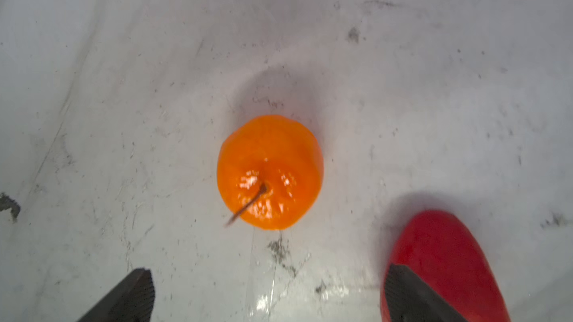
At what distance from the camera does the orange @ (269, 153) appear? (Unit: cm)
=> approximately 13.8 centimetres
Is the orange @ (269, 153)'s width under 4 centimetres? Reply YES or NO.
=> NO
